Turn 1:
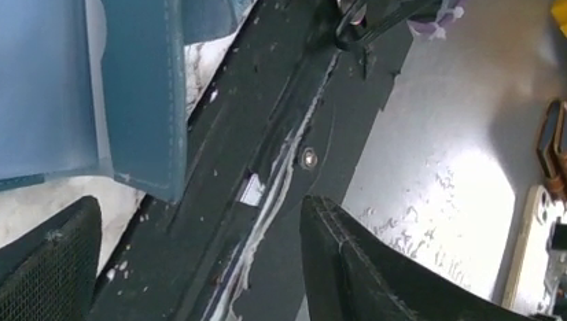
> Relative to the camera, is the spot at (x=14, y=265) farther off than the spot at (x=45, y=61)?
Nope
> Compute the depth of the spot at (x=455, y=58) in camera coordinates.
47.3 cm
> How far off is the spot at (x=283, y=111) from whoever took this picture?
31.3 cm
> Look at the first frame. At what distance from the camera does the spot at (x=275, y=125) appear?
30.8 cm
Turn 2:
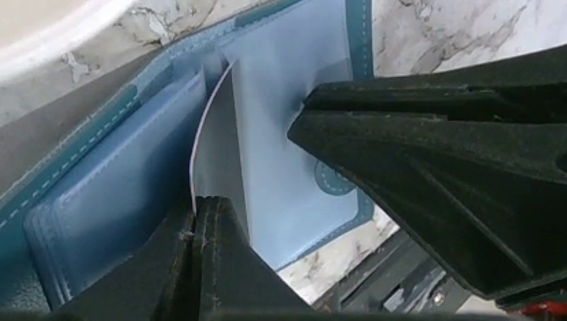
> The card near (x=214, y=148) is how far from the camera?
16.7 cm
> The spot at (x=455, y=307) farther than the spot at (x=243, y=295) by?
31.9 cm
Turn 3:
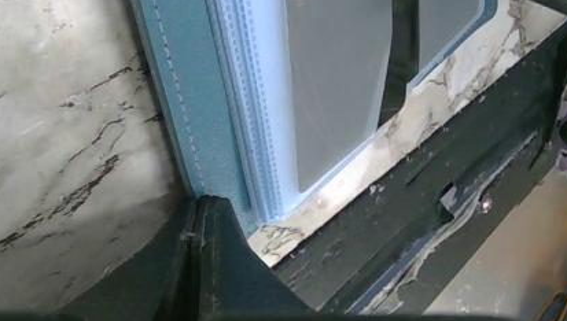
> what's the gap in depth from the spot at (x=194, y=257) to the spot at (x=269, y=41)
2.9 cm
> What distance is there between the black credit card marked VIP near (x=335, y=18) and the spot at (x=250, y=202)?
5.2 cm
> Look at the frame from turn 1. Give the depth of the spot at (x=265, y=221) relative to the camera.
30.4 cm
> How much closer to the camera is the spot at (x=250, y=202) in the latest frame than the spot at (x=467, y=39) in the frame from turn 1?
33.2 cm
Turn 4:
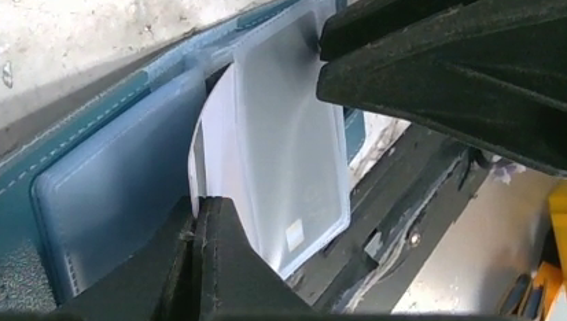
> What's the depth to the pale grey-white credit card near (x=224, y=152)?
16.7 cm
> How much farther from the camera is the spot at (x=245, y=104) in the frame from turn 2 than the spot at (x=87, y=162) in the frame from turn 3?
5.4 cm
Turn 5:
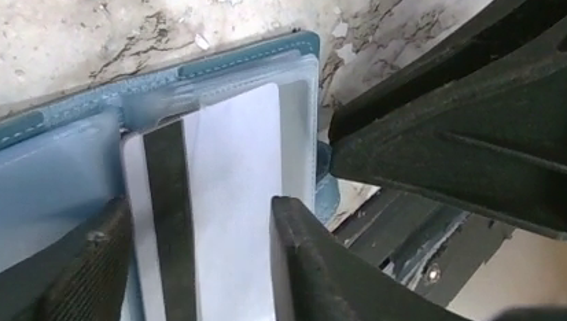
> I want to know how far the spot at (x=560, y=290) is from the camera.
59.4 cm
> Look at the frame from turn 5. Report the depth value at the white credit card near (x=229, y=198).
17.6 cm
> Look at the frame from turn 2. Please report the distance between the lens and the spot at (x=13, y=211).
12.0 cm
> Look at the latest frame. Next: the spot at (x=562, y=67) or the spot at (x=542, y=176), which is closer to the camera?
The spot at (x=562, y=67)
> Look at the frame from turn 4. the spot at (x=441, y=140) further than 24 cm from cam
Yep
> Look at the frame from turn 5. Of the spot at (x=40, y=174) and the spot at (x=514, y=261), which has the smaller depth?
The spot at (x=40, y=174)
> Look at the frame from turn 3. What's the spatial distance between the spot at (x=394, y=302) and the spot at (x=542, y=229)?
28.3 cm
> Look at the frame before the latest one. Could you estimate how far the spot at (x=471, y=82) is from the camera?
17.3 cm
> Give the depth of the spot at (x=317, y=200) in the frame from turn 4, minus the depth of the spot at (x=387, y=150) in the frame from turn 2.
4.7 cm
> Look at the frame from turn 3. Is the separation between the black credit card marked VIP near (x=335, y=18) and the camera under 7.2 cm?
Nope
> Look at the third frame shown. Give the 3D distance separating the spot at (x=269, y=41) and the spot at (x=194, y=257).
5.4 cm
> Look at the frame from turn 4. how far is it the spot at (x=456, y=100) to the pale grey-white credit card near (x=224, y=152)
6.9 cm
